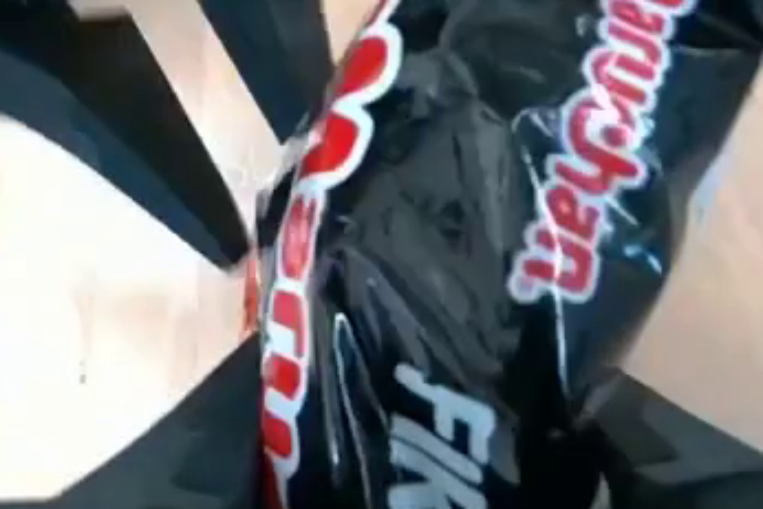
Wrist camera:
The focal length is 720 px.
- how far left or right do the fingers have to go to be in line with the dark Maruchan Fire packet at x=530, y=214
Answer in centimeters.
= 0.9 right
